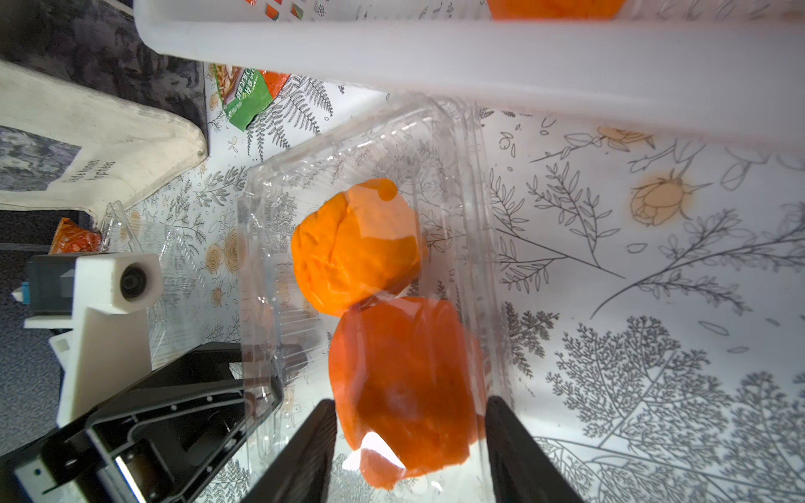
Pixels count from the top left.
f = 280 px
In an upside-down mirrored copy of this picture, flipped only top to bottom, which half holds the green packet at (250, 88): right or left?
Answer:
Left.
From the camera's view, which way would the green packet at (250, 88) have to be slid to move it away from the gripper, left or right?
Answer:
Left.
